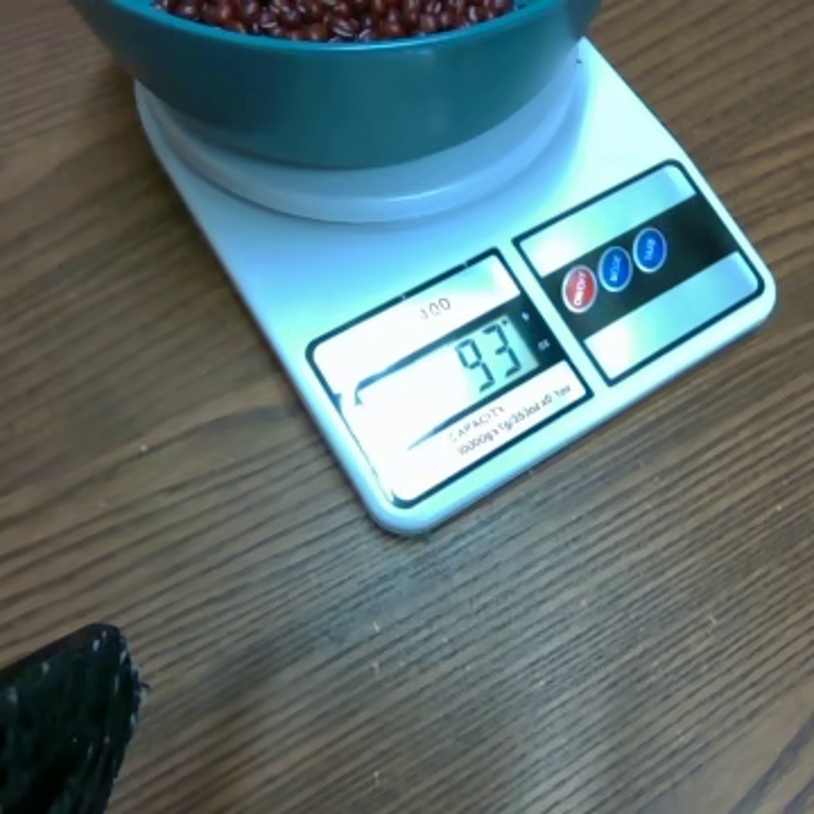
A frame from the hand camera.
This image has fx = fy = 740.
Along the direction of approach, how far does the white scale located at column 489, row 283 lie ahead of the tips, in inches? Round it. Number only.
6

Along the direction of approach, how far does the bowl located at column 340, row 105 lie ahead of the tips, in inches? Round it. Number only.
4

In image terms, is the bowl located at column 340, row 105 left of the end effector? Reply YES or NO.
YES

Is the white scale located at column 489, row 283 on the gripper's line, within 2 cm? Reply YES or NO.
YES

